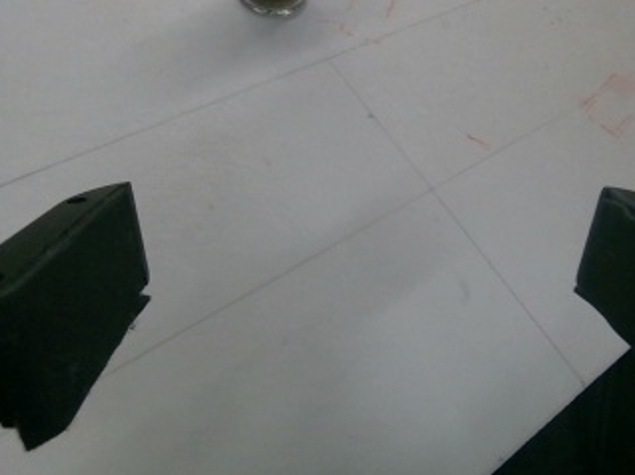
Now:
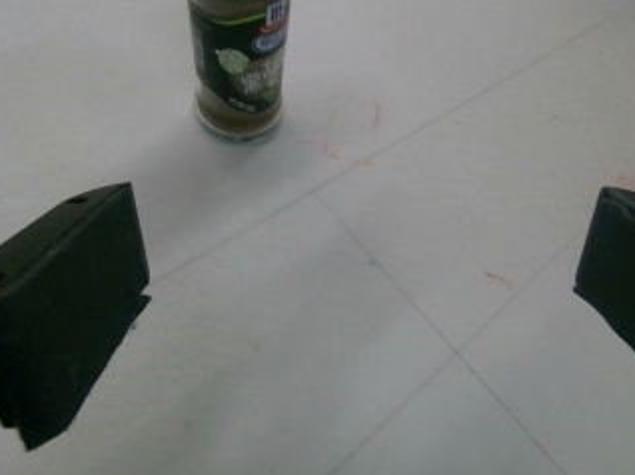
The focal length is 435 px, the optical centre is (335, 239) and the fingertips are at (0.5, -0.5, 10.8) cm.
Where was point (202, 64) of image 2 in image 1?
out of view
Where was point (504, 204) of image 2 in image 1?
[494, 85]
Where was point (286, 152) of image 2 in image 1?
[308, 27]
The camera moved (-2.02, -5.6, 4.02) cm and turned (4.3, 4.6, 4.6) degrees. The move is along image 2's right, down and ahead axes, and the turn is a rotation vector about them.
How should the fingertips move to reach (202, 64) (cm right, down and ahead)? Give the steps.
Match in image 1: out of view, so can't triangulate
Estimated depth ≈ 17.0 cm
Right of the camera = (x − centre x) × depth / focal length = (202 − 335) × 17.0 / 435 = -5.2 cm
Down from the camera = (y − centre y) × depth / focal length = (64 − 239) × 17.0 / 435 = -6.8 cm
From the fingertips = (right, down, depth) − fingertips = (-5.2, -6.8, 17.0) − (0.5, -0.5, 10.8) = (-5.7, -6.3, 6.2) cm
Is that point where the fingertips would close? no
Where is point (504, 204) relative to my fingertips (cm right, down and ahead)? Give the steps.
Match in image 1: (494, 85)
Lens distortion: small
Corrected for the turn = (494, 85) rotated by (-4.3, -4.6, -4.6) degrees = (441, 114)
Disparity in y = 114 − 204 = -90 px
Pixels from centre = 114 − 239 = -125 px
Depth = (focal length × move down − pixels from centre × move ahead) / disparity = (435 × (-5.6) − (-125) × 4.02) / (-90) = (-2436 − (-502.5)) / (-90) = -1933.5 / (-90) = 21.5 cm
Right of the camera = (x − centre x) × depth / focal length = (504 − 335) × 21.5 / 435 = 8.4 cm
Down from the camera = (y − centre y) × depth / focal length = (204 − 239) × 21.5 / 435 = -1.7 cm
From the fingertips = (right, down, depth) − fingertips = (8.4, -1.7, 21.5) − (0.5, -0.5, 10.8) = (7.9, -1.2, 10.7) cm
Is that point where the fingertips would close? no
